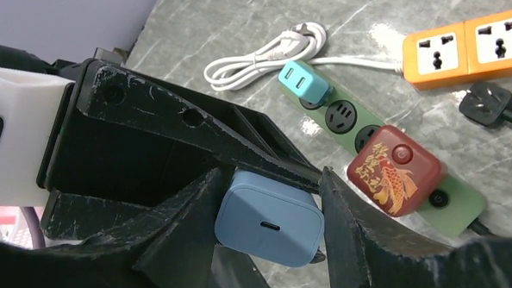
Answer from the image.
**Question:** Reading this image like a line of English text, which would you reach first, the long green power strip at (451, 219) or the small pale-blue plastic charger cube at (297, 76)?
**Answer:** The small pale-blue plastic charger cube.

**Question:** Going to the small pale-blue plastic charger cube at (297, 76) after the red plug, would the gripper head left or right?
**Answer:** Left.

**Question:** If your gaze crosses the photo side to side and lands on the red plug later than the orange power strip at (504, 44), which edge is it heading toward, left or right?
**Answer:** Left.

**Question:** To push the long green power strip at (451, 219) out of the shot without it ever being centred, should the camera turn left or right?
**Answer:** Left.

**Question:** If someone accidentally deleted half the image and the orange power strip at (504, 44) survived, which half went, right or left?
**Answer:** Left.

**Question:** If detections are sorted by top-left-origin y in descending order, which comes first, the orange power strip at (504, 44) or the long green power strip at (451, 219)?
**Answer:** The long green power strip.

